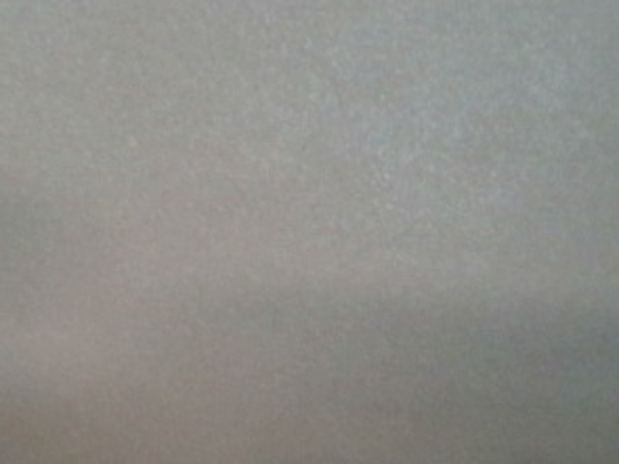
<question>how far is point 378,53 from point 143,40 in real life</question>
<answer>2.0 inches.</answer>
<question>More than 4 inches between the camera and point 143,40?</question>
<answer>Yep.</answer>
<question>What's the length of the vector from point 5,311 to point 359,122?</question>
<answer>3.4 inches.</answer>
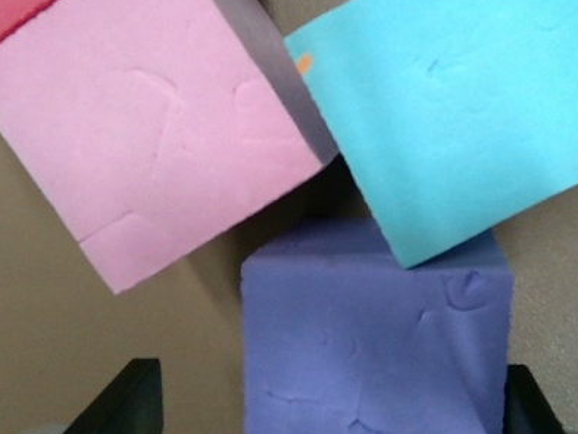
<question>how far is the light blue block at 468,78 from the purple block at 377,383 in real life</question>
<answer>2.9 inches.</answer>
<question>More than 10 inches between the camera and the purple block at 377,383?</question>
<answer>Nope.</answer>
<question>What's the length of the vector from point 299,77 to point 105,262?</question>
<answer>2.8 inches.</answer>
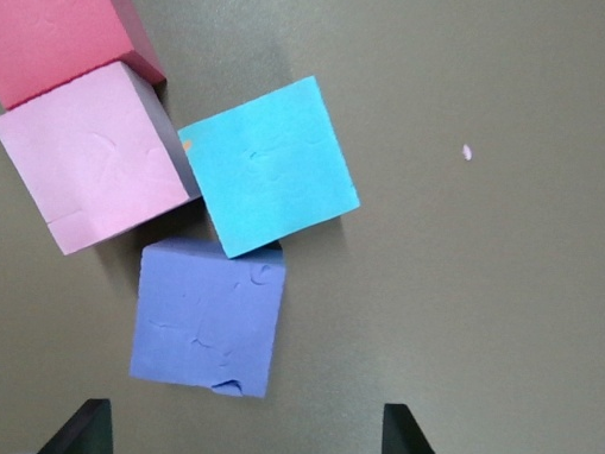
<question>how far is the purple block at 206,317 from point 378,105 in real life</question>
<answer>5.7 inches.</answer>
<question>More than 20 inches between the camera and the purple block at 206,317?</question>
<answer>Nope.</answer>
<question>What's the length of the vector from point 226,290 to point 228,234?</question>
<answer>1.0 inches.</answer>
